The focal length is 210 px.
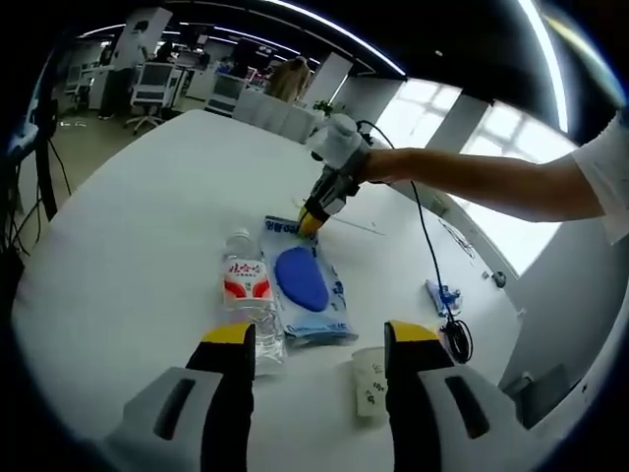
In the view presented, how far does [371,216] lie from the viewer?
0.646 meters

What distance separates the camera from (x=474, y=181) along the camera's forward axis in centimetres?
22.8

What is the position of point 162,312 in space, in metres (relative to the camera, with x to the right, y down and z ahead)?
(-0.164, 0.082, 0.157)

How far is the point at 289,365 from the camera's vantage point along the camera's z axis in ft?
0.628

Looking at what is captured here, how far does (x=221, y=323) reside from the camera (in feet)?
0.626

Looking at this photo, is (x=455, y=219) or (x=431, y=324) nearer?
(x=431, y=324)

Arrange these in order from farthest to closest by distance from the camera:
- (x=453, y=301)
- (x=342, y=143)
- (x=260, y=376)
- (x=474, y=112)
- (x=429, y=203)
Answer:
(x=474, y=112), (x=429, y=203), (x=453, y=301), (x=342, y=143), (x=260, y=376)

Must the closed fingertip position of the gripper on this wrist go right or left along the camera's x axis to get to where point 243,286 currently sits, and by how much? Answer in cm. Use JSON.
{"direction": "left", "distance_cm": 7.0}

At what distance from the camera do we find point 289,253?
314 millimetres

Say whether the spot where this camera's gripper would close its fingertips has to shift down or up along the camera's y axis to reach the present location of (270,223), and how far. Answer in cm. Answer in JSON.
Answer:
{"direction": "up", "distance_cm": 6.6}

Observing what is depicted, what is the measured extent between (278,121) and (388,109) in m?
4.054

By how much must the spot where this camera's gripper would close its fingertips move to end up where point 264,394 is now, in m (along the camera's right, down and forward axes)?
(-0.052, 0.108, 0.028)

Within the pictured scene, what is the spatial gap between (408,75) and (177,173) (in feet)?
16.472

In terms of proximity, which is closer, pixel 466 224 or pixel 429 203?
pixel 429 203

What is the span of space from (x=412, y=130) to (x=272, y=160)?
143.44 inches

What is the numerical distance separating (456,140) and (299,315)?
3.274 metres

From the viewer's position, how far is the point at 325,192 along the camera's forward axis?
0.335m

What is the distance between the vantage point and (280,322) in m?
0.213

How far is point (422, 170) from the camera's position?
0.273 meters

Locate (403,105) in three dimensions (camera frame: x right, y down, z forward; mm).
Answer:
(1751, -2685, 3497)

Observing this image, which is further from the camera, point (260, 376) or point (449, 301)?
point (449, 301)

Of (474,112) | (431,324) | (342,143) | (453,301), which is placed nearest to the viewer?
(342,143)

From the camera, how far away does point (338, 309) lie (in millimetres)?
283

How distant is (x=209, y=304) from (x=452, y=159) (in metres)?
0.371

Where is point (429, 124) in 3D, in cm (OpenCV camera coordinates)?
(191.8, -190.5, 288.2)

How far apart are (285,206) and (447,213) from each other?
2656 millimetres

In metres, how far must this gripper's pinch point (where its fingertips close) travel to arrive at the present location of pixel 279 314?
0.121
